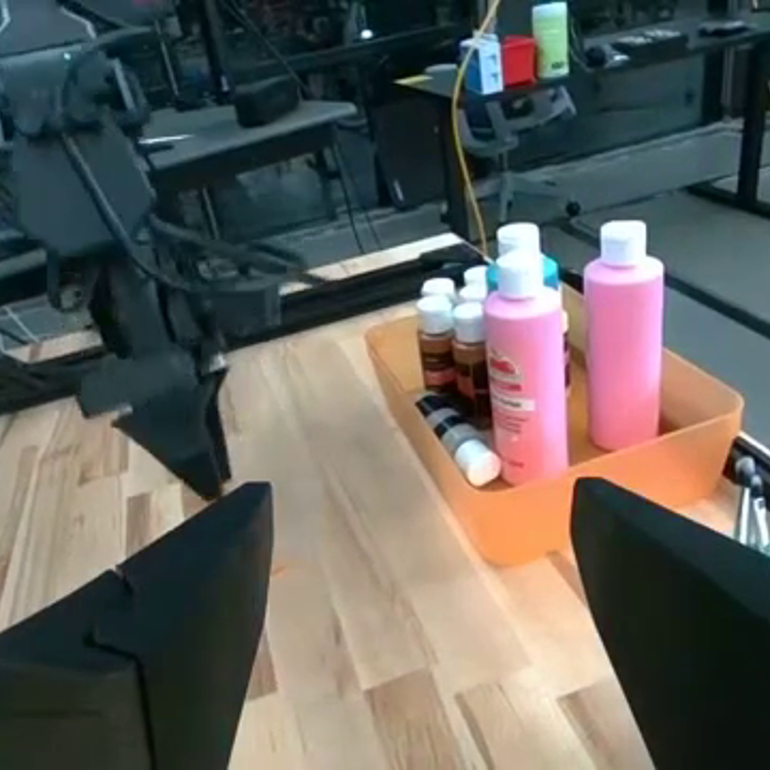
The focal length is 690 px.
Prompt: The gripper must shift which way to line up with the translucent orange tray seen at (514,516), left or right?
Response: Right.

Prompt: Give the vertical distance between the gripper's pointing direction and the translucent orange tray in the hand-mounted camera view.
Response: Down 6.3 inches.

